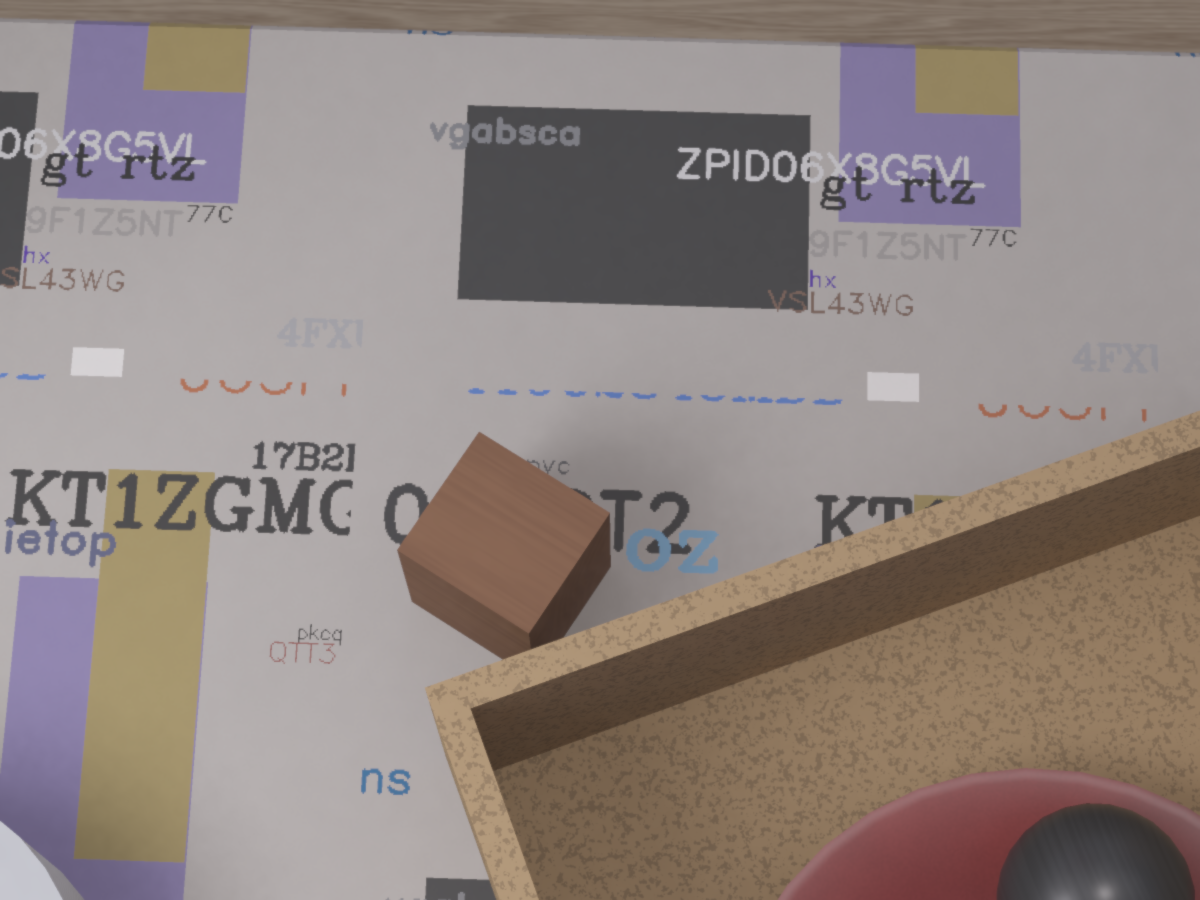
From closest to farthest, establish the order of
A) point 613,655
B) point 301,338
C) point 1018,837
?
1. point 613,655
2. point 1018,837
3. point 301,338

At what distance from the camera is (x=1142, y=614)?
0.674 metres

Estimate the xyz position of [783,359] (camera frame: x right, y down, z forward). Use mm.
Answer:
(45, -22, 697)

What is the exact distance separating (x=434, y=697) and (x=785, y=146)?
191 millimetres

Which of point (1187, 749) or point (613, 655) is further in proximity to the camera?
point (1187, 749)

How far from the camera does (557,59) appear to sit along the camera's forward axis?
72.1 centimetres

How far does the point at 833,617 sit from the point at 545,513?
68 millimetres

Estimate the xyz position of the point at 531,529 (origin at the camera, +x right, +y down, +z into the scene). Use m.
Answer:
(-0.015, 0.018, 0.636)

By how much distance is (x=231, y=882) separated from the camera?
25.99 inches

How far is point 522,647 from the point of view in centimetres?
64.7

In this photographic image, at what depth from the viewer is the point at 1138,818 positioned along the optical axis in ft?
2.033

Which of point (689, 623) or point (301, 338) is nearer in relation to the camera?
point (689, 623)

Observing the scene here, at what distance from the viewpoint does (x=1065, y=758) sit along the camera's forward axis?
66.4 centimetres

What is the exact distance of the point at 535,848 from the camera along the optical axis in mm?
659

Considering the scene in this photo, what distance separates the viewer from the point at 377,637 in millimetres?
677

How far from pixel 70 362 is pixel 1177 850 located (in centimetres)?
28.7

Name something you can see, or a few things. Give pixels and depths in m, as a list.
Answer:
- block [506, 551]: 0.635 m

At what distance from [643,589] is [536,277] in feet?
0.273
